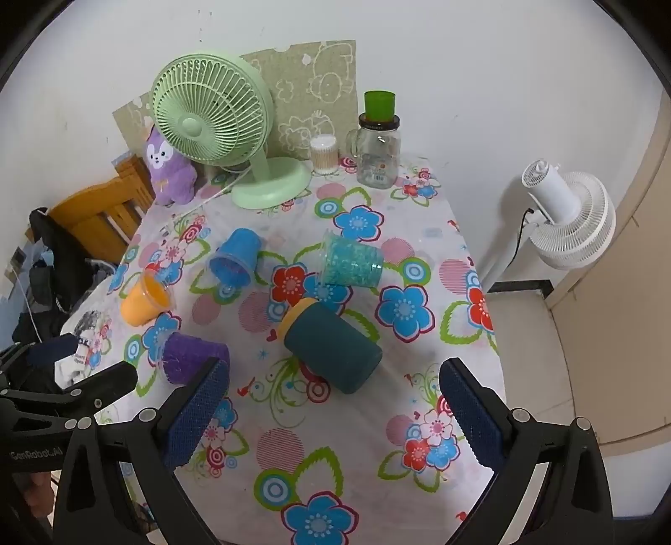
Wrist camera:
[request] Which is more close to camera, the spot at x=420, y=227 or the spot at x=392, y=501?
[reply] the spot at x=392, y=501
[request] Estimate the distance that separates the spot at x=329, y=392 and the spot at x=392, y=501. Roughly is fine. Spell it out.
[reply] sixteen centimetres
[request] Need the closer of the spot at x=329, y=392 and the spot at x=290, y=260 to the camera.
[reply] the spot at x=329, y=392
[request] So how far is the spot at x=290, y=260 from the spot at x=420, y=227? Roughly is fine. Spell it out.
[reply] twenty-two centimetres
[request] Tell me which of the spot at x=377, y=168 and the spot at x=157, y=113 is more distant from the lens.
[reply] the spot at x=377, y=168
[request] I want to know how far the spot at x=357, y=458 is from the camera. Roughly is fine. Spell it out.
[reply] twenty-four centimetres
[request] Length of the straight line joining the spot at x=357, y=458 and the spot at x=157, y=113? Roughly is fine. Spell it out.
[reply] fifty-four centimetres
